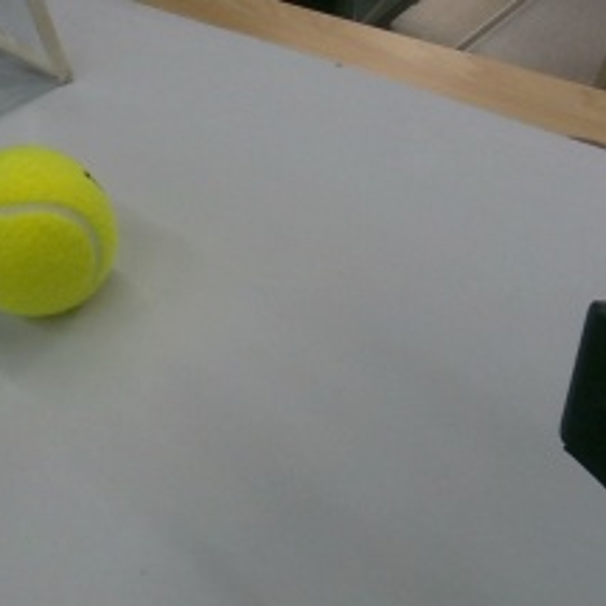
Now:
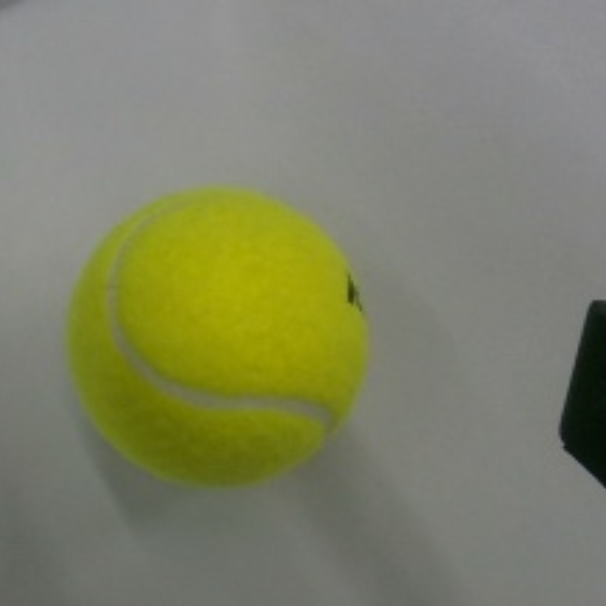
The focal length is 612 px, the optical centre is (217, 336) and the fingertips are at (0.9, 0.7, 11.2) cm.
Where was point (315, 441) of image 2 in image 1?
[83, 237]
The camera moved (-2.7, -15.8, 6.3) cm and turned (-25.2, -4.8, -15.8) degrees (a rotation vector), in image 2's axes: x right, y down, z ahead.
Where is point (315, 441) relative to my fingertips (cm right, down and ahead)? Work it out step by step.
In image 1: (83, 237)
Lens distortion: small
Corrected for the turn = (83, 237) rotated by (25.2, 4.8, 15.8) degrees = (194, -111)
Shift in y = -111 - 441 = -552 px
Pixels from centre = -111 - 336 = -447 px
Depth = (focal length * move down - pixels from centre * move ahead) / shift = (612 * (-15.8) - (-447) * 6.3) / (-552) = (-9669.6 - (-2816.1)) / (-552) = -6853.5 / (-552) = 12.4 cm
Right of the camera = (x - centre x) * depth / focal length = (315 - 217) * 12.4 / 612 = 2.0 cm
Down from the camera = (y - centre y) * depth / focal length = (441 - 336) * 12.4 / 612 = 2.1 cm
Offset = (right, down, depth) - fingertips = (2.0, 2.1, 12.4) - (0.9, 0.7, 11.2) = (1.1, 1.4, 1.2) cm
Between the fingers? maybe
